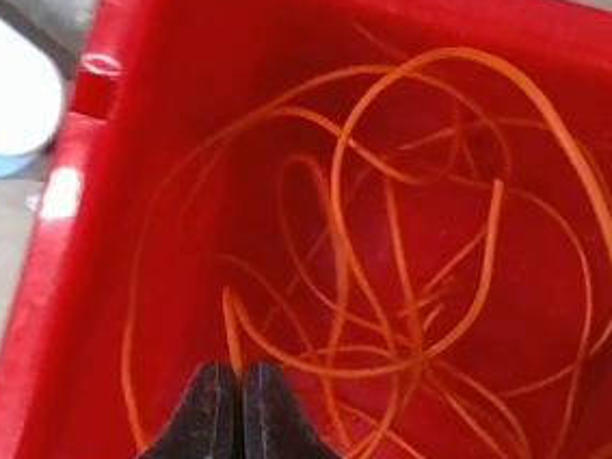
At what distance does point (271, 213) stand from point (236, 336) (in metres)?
0.031

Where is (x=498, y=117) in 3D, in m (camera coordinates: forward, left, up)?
(0.208, -0.041, 0.024)

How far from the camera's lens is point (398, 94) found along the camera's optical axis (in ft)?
0.704

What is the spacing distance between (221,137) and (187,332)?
47 mm

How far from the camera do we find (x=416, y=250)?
0.220m

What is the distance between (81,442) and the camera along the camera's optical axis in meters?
0.179

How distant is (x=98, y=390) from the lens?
0.180 meters

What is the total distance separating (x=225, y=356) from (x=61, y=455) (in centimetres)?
6.0

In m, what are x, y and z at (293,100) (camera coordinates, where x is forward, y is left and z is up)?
(0.212, 0.003, 0.028)

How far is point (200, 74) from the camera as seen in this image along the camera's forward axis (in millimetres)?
176

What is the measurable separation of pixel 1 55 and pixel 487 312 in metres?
0.125

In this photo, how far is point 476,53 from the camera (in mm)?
154

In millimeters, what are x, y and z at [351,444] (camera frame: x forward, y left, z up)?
(224, -11, -52)

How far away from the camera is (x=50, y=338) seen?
15.6 centimetres

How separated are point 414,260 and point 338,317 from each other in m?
0.022

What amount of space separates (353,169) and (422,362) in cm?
4.7

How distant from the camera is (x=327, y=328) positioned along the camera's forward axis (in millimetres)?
222

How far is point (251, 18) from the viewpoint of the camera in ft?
0.559
